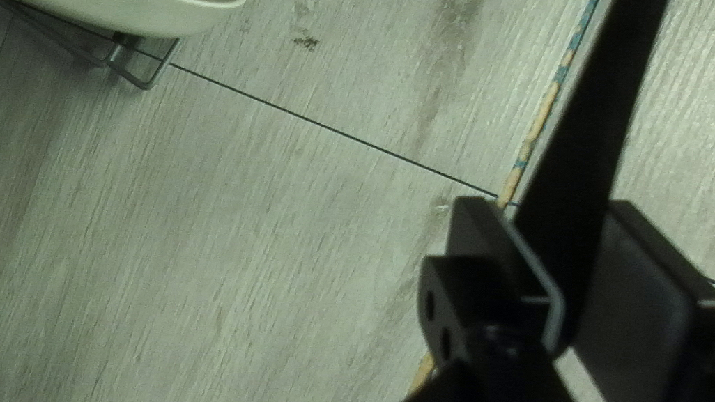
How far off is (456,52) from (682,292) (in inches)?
12.25

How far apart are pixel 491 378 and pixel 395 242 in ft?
1.023

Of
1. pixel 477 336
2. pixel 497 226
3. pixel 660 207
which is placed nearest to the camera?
pixel 477 336

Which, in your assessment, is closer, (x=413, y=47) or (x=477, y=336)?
(x=477, y=336)

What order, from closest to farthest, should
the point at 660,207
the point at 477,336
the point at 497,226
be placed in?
the point at 477,336 < the point at 497,226 < the point at 660,207

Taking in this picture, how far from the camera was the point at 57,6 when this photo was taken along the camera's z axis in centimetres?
25.4

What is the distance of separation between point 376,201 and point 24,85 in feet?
0.738

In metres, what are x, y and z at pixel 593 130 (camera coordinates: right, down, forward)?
(0.041, -0.012, 0.141)

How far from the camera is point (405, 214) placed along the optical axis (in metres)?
0.422

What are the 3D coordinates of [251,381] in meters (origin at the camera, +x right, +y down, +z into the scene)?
(-0.060, 0.103, 0.421)

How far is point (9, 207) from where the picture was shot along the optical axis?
437 millimetres

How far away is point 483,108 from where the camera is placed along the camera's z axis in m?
0.424

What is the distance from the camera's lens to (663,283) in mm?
134

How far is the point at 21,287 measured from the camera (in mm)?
433

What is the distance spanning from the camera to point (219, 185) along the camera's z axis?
43.0cm

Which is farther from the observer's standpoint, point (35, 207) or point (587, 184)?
point (35, 207)

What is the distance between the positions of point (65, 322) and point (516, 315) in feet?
1.214

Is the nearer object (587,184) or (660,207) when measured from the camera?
(587,184)

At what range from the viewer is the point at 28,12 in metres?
0.443

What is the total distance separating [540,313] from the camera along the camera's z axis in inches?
4.88

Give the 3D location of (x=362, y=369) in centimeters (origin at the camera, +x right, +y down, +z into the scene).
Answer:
(0.2, 9.4, 41.8)

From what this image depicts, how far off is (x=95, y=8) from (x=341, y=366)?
24.1cm

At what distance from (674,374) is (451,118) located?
0.993 ft
